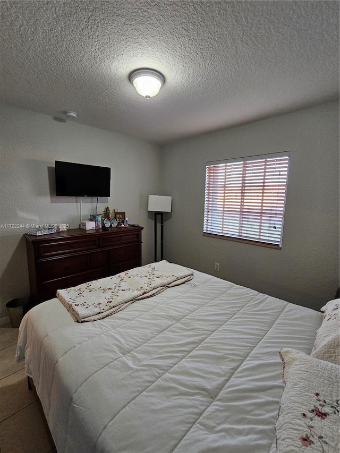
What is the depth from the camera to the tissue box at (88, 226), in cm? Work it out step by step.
Edges: (79, 226), (95, 224)
Actual size parallel to the image plane ≈ 23.3 cm
Size in pixels = sqrt((95 - 79)^2 + (226 - 224)^2) = 16 px
Focal length ≈ 210 px
Depth = focal length * actual size / size in pixels = 210 * 23.3 / 16 = 305.8 cm
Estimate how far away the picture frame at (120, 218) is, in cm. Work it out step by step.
Edges: (119, 211), (119, 224)
Actual size parallel to the image plane ≈ 21.7 cm
Size in pixels = 224 - 211 = 13 px
Depth = focal length * actual size / size in pixels = 210 * 21.7 / 13 = 350.5 cm
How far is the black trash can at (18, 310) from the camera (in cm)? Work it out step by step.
Edges: (18, 297), (18, 328)
Actual size parallel to the image plane ≈ 35.1 cm
Size in pixels = 328 - 297 = 31 px
Depth = focal length * actual size / size in pixels = 210 * 35.1 / 31 = 237.8 cm
